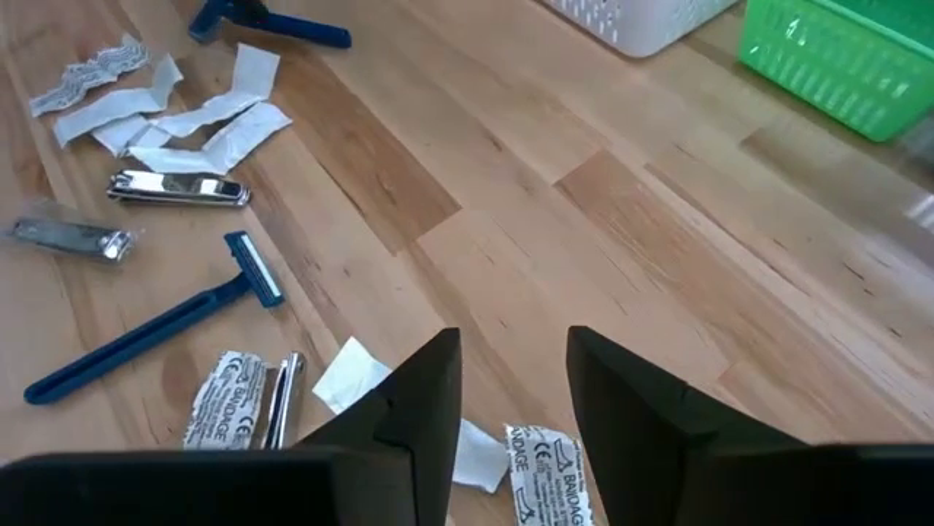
Measured at the fingertips, my distance to the small white sachet is eleven centimetres.
Measured at the fingertips, my distance to the printed wrapper is nine centimetres.
